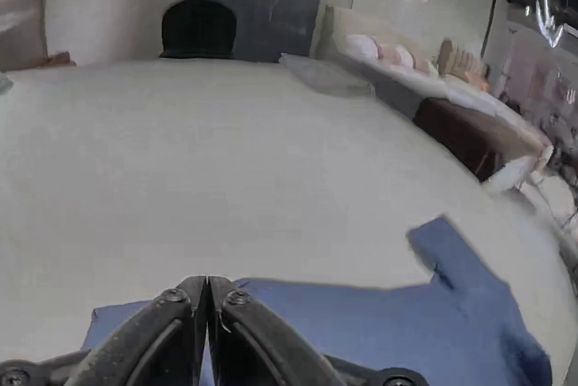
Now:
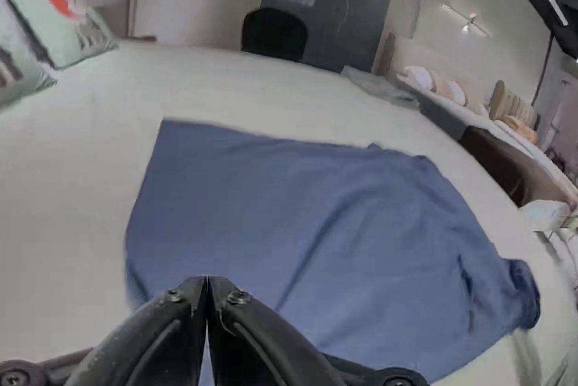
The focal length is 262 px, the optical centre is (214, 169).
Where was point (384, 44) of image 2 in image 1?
[322, 20]
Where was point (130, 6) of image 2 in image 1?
[44, 18]
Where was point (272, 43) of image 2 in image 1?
[197, 39]
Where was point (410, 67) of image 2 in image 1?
[351, 37]
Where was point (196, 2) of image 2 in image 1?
[113, 3]
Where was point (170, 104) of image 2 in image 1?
[35, 199]
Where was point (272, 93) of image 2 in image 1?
[184, 131]
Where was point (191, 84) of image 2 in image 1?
[73, 144]
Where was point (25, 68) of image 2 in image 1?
out of view
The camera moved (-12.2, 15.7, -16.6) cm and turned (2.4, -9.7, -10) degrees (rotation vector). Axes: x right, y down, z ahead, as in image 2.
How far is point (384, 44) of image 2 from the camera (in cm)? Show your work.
Same point in image 1: (322, 20)
Lens distortion: too large to triangulate
Depth ≈ 241.1 cm
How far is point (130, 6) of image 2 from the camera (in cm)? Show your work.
Same point in image 1: (44, 18)
Lens distortion: too large to triangulate
Depth ≈ 226.4 cm
